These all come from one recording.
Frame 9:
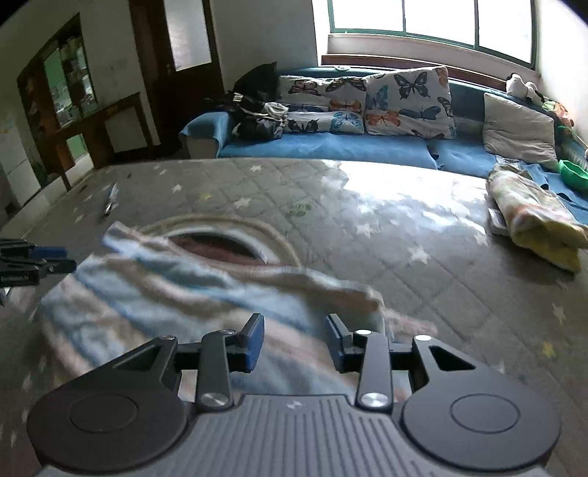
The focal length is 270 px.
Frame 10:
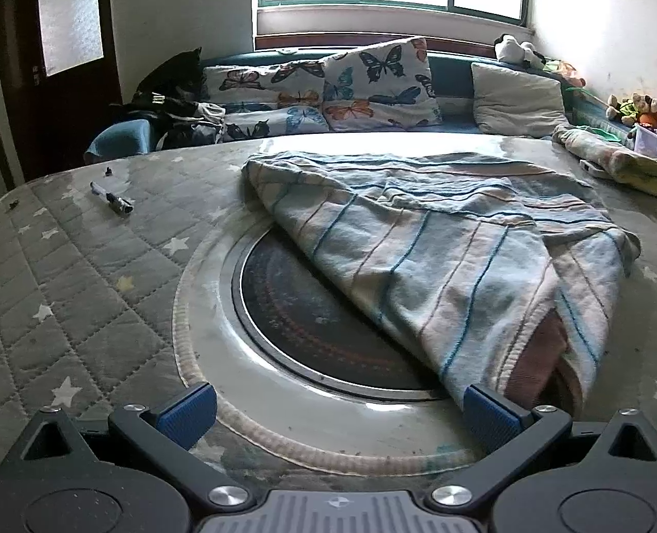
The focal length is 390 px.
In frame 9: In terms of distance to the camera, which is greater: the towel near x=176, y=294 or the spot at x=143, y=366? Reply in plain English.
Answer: The towel near x=176, y=294, I'd say.
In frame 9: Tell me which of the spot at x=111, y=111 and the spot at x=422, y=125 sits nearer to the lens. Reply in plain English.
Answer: That would be the spot at x=422, y=125.
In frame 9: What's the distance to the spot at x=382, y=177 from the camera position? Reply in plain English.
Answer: It's about 0.41 metres away.
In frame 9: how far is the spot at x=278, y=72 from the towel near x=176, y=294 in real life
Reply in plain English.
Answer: About 1.91 metres.
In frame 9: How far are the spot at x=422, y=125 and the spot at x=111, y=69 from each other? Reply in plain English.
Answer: Approximately 2.84 metres.
